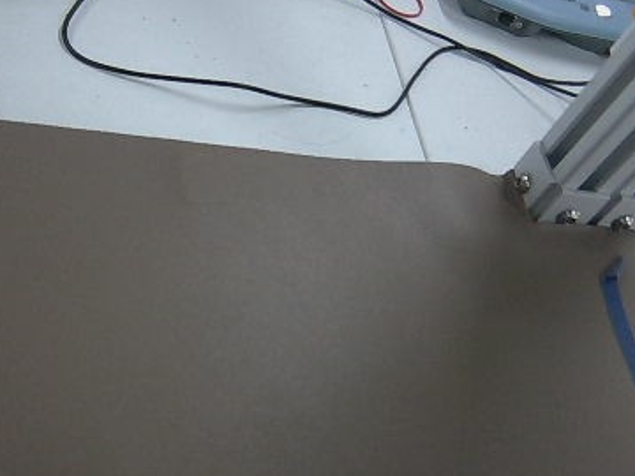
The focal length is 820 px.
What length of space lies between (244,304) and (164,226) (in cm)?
4.5

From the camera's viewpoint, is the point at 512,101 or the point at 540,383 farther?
the point at 512,101

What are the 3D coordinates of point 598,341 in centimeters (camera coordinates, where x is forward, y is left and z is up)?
(36.9, -12.3, -4.6)

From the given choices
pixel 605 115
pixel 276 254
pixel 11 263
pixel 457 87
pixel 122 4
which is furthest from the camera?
pixel 457 87

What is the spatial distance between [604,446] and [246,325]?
0.497 feet

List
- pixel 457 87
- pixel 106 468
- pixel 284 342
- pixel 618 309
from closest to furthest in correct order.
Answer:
pixel 106 468 < pixel 284 342 < pixel 618 309 < pixel 457 87

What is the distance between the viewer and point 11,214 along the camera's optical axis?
0.987 ft

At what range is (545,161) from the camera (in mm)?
389

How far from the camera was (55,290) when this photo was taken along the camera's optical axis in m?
0.29

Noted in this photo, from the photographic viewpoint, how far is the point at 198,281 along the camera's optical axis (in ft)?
1.03

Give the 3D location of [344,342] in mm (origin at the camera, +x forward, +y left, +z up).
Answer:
(320, -11, -41)

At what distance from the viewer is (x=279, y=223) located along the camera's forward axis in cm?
34.6

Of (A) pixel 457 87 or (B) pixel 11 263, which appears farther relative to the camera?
(A) pixel 457 87

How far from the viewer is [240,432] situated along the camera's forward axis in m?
0.28

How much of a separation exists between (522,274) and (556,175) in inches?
1.87

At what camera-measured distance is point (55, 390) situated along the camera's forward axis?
10.46 inches

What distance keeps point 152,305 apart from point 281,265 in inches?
2.30

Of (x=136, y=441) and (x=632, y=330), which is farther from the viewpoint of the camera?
(x=632, y=330)

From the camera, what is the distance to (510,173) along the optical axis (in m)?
0.41

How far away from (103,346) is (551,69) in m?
0.52

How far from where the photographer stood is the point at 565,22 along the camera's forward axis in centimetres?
69.9

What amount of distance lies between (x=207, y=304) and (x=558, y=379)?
0.15m

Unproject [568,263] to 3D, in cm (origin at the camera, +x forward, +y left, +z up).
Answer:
(39.1, -11.6, -1.2)
